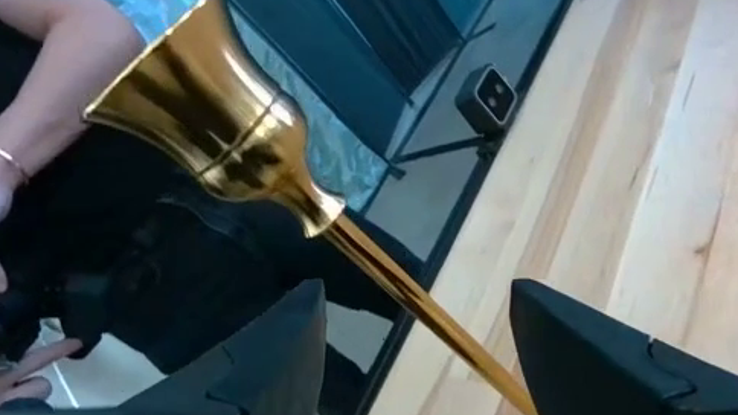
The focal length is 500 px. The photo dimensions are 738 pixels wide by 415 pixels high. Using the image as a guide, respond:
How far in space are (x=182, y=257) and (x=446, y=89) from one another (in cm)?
264.4

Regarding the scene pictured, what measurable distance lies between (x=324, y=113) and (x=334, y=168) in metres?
0.286

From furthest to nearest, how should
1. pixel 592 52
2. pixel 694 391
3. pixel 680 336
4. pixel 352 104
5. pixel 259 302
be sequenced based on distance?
pixel 352 104
pixel 259 302
pixel 592 52
pixel 680 336
pixel 694 391

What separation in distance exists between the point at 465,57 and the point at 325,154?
46.46 inches

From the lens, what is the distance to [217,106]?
79mm

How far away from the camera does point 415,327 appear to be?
366 millimetres

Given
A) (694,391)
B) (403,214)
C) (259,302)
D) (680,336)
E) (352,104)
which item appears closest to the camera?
(694,391)

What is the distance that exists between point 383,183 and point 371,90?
20.75 inches

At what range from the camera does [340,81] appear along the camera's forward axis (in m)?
2.665

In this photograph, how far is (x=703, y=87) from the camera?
1.075ft

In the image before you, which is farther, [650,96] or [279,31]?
[279,31]

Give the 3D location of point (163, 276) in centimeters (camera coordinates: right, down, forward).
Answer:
(-25.7, 8.7, 62.5)

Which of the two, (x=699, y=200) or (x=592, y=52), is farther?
(x=592, y=52)

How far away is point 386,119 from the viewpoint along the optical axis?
2880 mm

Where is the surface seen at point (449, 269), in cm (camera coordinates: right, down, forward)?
(6.2, 4.8, 38.4)

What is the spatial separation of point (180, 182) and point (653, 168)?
523 millimetres

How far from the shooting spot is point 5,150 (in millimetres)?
479

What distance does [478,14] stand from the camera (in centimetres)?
343.9

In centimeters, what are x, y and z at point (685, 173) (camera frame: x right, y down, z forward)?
(19.1, -2.1, 29.2)

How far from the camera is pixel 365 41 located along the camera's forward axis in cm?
277.7

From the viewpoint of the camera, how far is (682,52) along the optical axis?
1.199 ft

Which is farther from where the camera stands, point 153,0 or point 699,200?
point 153,0
